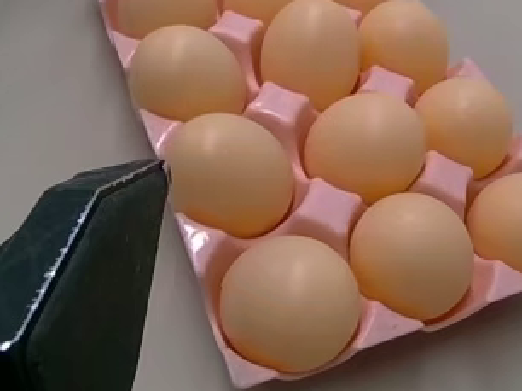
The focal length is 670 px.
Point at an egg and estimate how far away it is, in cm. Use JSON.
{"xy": [290, 299], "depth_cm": 18.6}
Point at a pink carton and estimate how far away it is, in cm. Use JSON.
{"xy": [324, 214], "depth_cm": 21.8}
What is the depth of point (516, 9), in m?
0.385
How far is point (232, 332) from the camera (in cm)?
19.3
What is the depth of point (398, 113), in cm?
23.4
